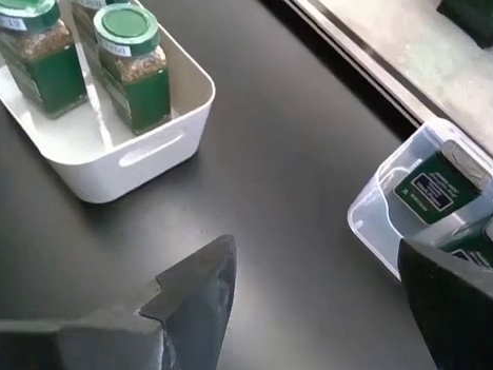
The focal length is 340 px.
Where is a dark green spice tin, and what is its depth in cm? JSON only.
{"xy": [448, 180], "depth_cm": 33.1}
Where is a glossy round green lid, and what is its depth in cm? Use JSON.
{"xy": [125, 21], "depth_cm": 25.6}
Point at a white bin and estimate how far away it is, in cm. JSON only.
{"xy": [106, 159], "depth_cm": 24.2}
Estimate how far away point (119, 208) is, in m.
0.305
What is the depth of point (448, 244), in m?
0.333
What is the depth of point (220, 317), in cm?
8.9
